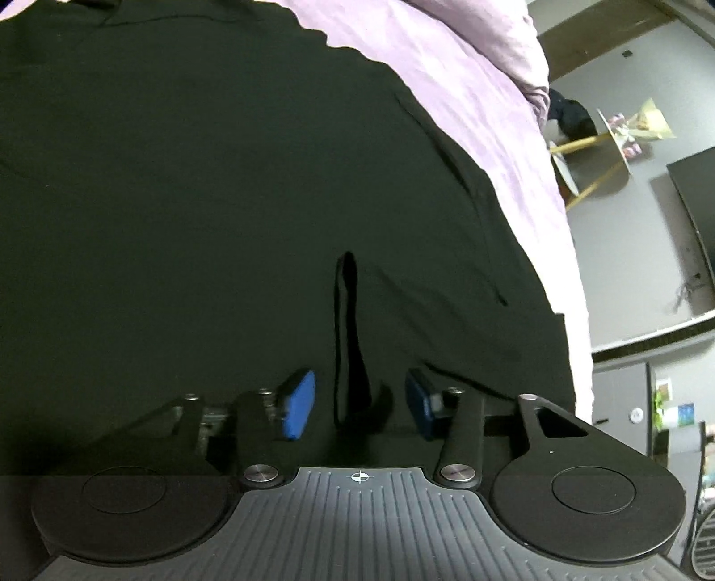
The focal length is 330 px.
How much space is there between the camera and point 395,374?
177 millimetres

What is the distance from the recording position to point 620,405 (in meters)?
1.009

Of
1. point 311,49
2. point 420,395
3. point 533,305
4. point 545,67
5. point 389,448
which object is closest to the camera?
point 420,395

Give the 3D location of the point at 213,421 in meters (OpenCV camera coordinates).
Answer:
(-0.040, 0.035, 0.083)

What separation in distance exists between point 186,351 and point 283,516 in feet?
0.295

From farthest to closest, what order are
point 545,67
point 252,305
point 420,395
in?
point 545,67, point 252,305, point 420,395

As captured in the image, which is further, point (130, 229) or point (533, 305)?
point (533, 305)

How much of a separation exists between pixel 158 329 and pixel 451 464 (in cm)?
11.2

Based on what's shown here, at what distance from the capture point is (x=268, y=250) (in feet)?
0.494

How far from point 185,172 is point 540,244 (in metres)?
0.390

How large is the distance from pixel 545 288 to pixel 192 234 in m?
0.358

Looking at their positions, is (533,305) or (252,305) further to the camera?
(533,305)

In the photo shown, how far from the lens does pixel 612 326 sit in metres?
1.381

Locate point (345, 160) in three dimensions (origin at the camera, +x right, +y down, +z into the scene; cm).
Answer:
(-0.8, -8.4, 19.6)

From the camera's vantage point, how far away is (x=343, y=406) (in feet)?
0.514

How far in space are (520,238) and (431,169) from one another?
0.155m

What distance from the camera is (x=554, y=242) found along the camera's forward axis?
41.3cm

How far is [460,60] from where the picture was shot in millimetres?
455

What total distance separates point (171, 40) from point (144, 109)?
0.071m

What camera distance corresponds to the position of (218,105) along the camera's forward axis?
0.151 metres

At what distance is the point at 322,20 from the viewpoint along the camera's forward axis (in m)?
0.258

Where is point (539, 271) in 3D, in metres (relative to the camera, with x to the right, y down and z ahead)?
(0.209, -0.028, 0.348)

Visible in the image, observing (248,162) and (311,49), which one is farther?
(311,49)
